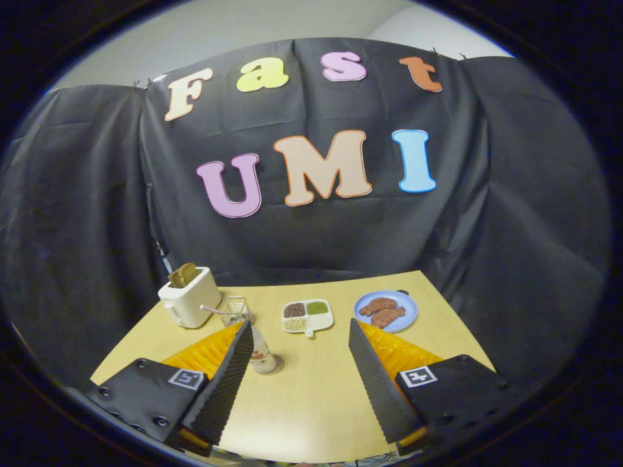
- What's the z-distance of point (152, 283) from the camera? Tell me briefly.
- It's about 89.0 centimeters away.
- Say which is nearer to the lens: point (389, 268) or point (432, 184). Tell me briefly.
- Point (432, 184), I think.
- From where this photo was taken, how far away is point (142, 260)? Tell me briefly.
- Depth: 84.6 centimeters.
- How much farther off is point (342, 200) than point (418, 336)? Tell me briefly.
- Roughly 36.7 centimeters.
